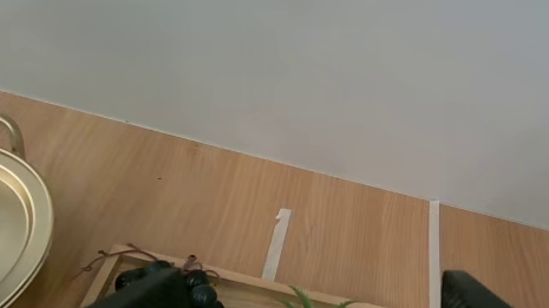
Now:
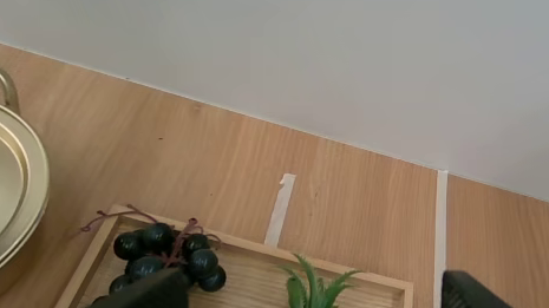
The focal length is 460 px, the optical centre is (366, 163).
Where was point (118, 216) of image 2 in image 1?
[119, 255]
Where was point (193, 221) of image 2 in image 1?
[192, 257]
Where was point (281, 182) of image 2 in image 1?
[277, 217]
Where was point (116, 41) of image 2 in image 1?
[117, 87]
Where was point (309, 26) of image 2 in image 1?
[301, 68]
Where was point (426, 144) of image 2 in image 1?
[417, 176]
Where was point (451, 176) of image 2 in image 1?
[443, 206]
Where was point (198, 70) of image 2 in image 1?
[196, 111]
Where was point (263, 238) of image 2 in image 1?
[261, 273]
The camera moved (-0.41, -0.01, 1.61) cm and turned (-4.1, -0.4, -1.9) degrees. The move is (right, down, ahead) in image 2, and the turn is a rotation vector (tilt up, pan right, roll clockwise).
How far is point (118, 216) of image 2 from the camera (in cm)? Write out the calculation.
In image 1: (119, 255)
Lens distortion: small
Corrected for the turn = (119, 255) rotated by (4.1, 0.4, 1.9) degrees = (123, 213)
Disparity in x = 123 - 118 = 5 px, too small to triangulate
Depth by eye ≈ 36.7 cm
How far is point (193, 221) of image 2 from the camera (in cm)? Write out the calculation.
In image 1: (192, 257)
Lens distortion: small
Corrected for the turn = (192, 257) rotated by (4.1, 0.4, 1.9) degrees = (195, 217)
Disparity in y = 217 - 221 = -4 px, too small to triangulate
Depth by eye ≈ 37.6 cm
